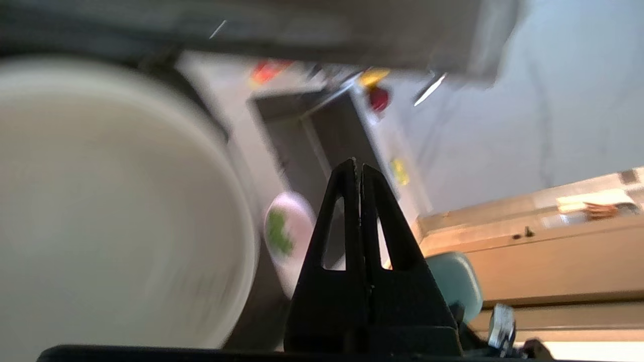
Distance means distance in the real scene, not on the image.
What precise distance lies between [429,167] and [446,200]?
137 mm

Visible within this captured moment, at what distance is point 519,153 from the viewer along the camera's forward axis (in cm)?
102.1

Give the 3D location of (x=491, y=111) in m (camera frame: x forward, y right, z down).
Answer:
(1.020, 0.526, -0.229)

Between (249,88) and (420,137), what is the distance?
66.4cm

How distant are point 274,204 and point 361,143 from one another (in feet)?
1.79

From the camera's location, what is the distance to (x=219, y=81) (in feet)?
2.12

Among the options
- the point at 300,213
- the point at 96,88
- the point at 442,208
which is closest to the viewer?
the point at 96,88

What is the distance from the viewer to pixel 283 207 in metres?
0.63

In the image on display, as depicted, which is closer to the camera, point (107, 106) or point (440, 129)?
point (107, 106)

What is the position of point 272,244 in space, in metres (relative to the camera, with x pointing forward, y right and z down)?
(0.578, -0.087, 0.104)

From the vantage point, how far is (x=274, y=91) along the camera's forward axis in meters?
0.83

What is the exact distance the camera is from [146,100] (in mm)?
281

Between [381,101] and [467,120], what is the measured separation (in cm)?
28.3

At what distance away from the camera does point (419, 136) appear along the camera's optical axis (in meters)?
1.15

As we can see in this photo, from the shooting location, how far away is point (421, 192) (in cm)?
120.4

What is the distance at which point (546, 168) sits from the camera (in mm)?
996

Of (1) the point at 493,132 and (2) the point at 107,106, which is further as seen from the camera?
(1) the point at 493,132
